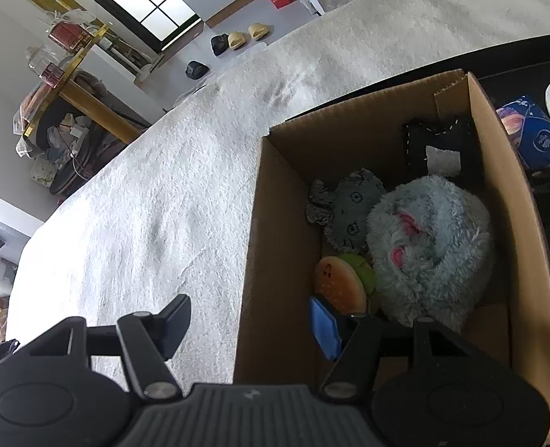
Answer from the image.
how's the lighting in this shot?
bright on the left, shadowy inside the box
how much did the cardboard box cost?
i can't tell the price of the box from a photo.
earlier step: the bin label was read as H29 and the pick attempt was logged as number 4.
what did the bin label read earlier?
the bin label read H29.
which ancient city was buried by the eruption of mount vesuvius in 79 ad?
pompeii was buried by that eruption, along with nearby herculaneum.
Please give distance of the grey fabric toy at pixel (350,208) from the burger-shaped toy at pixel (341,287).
0.060 meters
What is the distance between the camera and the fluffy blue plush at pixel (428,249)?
0.136 meters
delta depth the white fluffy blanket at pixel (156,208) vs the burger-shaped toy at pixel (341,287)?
0.249 meters
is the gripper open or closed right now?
it's open
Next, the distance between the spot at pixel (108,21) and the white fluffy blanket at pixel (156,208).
2.721 meters
